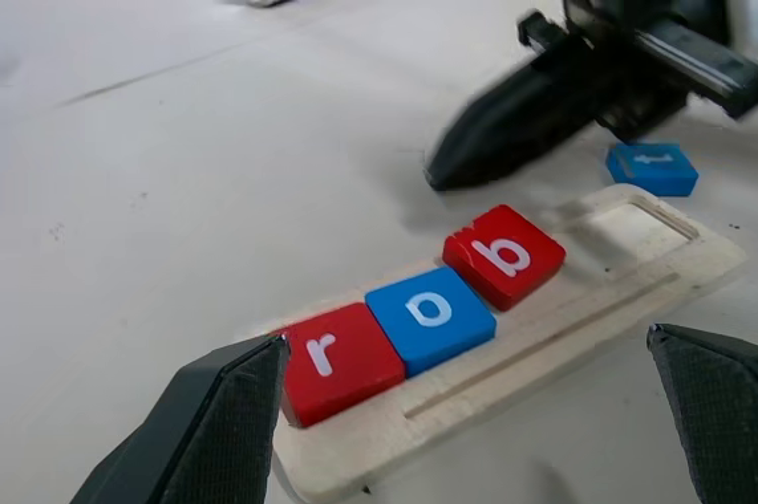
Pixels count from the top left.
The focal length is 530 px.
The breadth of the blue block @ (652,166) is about 3.5cm.
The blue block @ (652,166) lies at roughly 21.6cm from the camera.
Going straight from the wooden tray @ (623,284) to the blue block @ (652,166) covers 7.2cm.
